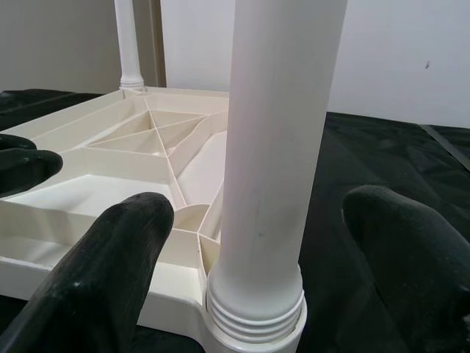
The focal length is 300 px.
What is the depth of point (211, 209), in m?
0.231
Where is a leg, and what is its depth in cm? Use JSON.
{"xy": [272, 147], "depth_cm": 10.8}
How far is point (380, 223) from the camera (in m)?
0.081
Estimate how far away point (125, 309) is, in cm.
6.4
